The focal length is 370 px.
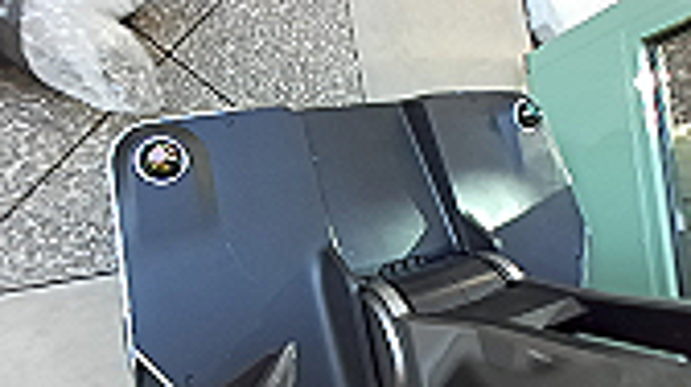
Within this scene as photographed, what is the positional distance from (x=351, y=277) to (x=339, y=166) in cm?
18.1

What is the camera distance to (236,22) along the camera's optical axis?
2.541 feet

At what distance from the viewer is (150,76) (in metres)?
0.560

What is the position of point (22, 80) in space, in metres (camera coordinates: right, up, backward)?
(-0.546, 0.191, -0.629)

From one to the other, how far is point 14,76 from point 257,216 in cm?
54.1

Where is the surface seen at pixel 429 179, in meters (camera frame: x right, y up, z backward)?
(0.126, 0.022, -0.562)

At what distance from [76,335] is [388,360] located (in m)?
0.539

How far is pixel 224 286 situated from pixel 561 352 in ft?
1.052

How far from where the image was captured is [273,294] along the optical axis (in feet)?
1.371

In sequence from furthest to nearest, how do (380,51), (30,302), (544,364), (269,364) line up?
1. (380,51)
2. (30,302)
3. (544,364)
4. (269,364)

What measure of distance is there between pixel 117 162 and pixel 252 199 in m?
0.148

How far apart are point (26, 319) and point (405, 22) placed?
0.948 metres

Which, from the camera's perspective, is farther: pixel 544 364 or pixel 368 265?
pixel 368 265

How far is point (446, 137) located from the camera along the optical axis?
1.829 feet

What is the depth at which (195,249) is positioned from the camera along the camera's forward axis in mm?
410

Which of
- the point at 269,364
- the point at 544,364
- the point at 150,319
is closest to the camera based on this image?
the point at 269,364

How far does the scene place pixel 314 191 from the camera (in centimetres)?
46.2

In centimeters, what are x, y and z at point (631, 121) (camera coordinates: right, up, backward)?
(59.8, 15.1, -78.2)

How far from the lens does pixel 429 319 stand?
33.2 centimetres

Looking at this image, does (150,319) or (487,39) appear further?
(487,39)

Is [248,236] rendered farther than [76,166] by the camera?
No

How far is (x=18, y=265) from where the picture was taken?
0.588m

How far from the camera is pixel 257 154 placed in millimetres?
455
